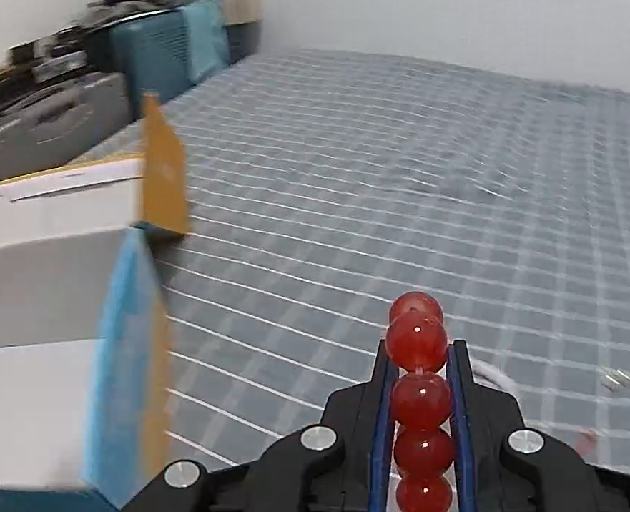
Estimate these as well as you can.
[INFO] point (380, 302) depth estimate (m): 0.44
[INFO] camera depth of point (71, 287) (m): 0.38
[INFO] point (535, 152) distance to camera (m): 0.75
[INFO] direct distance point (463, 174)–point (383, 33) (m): 0.68
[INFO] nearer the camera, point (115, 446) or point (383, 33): point (115, 446)
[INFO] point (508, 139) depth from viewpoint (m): 0.81
